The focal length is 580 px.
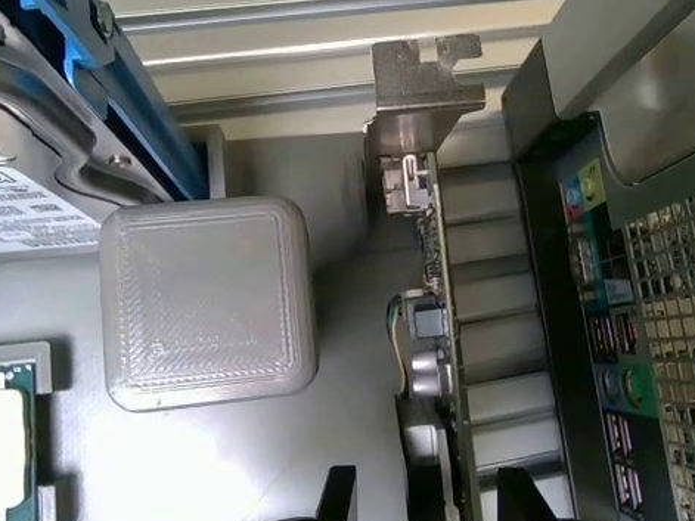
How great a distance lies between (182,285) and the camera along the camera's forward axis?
3.20 inches

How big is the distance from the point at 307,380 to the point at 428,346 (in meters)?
0.065

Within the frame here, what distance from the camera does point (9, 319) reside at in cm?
21.5

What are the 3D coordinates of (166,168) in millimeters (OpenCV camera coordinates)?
(-48, -24, 157)

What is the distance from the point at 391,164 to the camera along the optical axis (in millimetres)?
144

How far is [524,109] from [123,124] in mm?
140

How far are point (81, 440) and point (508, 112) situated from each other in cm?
19.9

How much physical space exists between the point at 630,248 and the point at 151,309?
0.146 m

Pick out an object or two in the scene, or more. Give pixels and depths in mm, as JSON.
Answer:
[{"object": "grey square block", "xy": [211, 304], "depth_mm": 81}, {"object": "gpu", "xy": [430, 347], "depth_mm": 140}, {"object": "silver end bracket", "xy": [424, 92], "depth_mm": 101}]

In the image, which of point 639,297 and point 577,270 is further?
point 577,270

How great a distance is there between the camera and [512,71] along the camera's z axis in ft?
0.794

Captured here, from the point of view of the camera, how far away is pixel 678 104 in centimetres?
14.8

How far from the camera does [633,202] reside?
0.553 ft

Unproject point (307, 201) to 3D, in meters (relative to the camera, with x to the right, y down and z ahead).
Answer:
(-0.015, -0.023, 0.227)

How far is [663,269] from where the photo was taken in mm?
157

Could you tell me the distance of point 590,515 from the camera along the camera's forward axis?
0.200m

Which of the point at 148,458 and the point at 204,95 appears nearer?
the point at 148,458

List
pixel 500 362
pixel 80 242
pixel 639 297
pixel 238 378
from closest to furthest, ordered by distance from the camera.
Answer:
1. pixel 238 378
2. pixel 639 297
3. pixel 80 242
4. pixel 500 362
